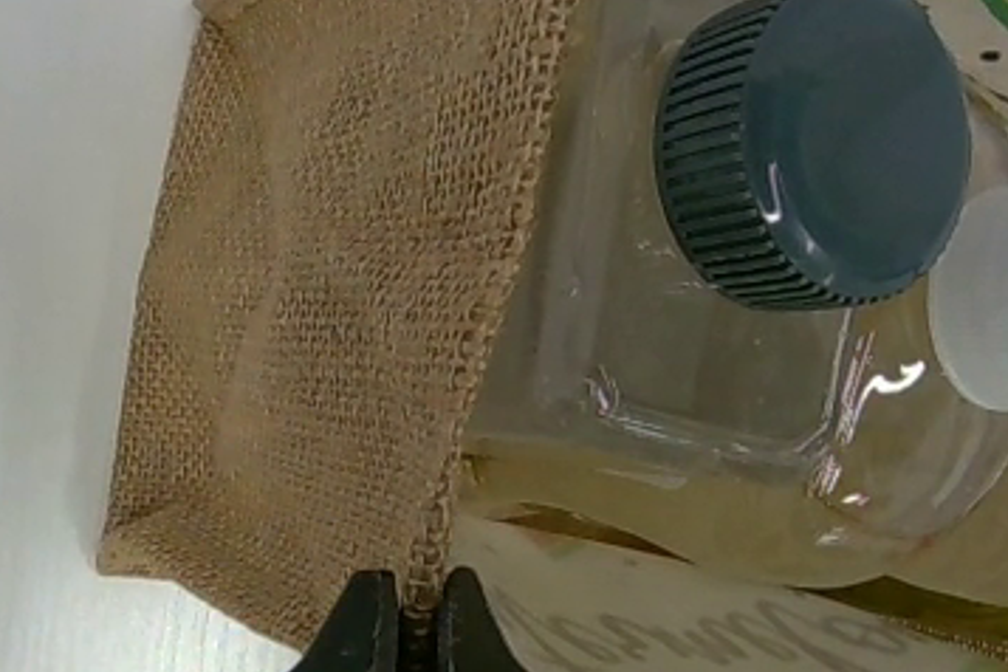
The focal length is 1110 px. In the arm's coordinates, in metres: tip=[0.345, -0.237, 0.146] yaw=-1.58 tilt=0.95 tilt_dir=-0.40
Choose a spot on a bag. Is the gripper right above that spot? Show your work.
Bag: at (357, 151)
Where the gripper would land: (301, 567)
Error right in the picture: about 0.003 m
Error up in the picture: about 0.066 m
Picture right, in the arm's axes = (cos(yaw), sin(yaw)) = (cos(-1.58), sin(-1.58)) = (-0.009, -1.000)
Picture up, in the arm's axes = (-sin(yaw), cos(yaw)) = (1.000, -0.009)
Move = error right * picture right + error up * picture up = 0.003 * (-0.009, -1.000) + 0.066 * (1.000, -0.009) = (0.066, -0.004) m
New position = tip + move = (0.345, -0.237) + (0.066, -0.004) = (0.411, -0.241) m
Distance to move = sqrt(0.066^2 + (-0.004)^2) = 0.066 m
Lined up (within 0.02 m)? 0.066 >= 0.02, so no
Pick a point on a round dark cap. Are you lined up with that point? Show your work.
Round dark cap: at (808, 114)
Where the gripper would land: (301, 567)
Error right in the picture: about 0.020 m
Error up in the picture: about 0.055 m
Picture right, in the arm's axes = (cos(yaw), sin(yaw)) = (cos(-1.58), sin(-1.58)) = (-0.009, -1.000)
Picture up, in the arm's axes = (-sin(yaw), cos(yaw)) = (1.000, -0.009)
Move = error right * picture right + error up * picture up = 0.020 * (-0.009, -1.000) + 0.055 * (1.000, -0.009) = (0.055, -0.020) m
New position = tip + move = (0.345, -0.237) + (0.055, -0.020) = (0.400, -0.257) m
Distance to move = sqrt(0.055^2 + (-0.020)^2) = 0.059 m
Lined up (within 0.02 m)? 0.059 >= 0.02, so no
